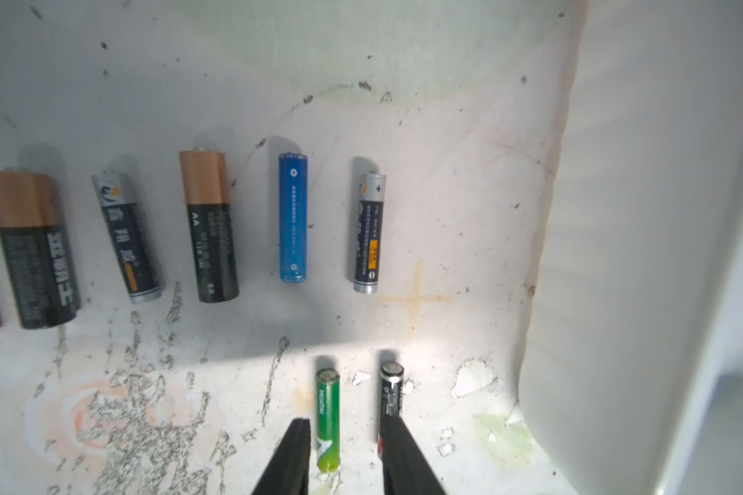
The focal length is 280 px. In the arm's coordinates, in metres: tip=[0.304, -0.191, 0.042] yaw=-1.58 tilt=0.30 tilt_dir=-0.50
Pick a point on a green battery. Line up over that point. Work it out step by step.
Green battery: at (327, 378)
Going straight down, the gripper lands at: (338, 363)
Offset right in the picture ≈ -0.005 m
Offset up in the picture ≈ -0.003 m
Picture right, in the arm's axes = (cos(yaw), sin(yaw)) = (cos(-1.58), sin(-1.58)) = (-0.009, -1.000)
Picture up, in the arm's axes = (-sin(yaw), cos(yaw)) = (1.000, -0.009)
Move = offset right · picture right + offset up · picture up = -0.005 · (-0.009, -1.000) + (-0.003) · (1.000, -0.009) = (-0.003, 0.005) m
Goal = tip + move = (0.304, -0.191) + (-0.003, 0.005) = (0.301, -0.186) m
Distance to move = √((-0.003)² + 0.005²) = 0.006 m
Lined up to begin with (within 0.02 m)? 0.006 < 0.02, so yes
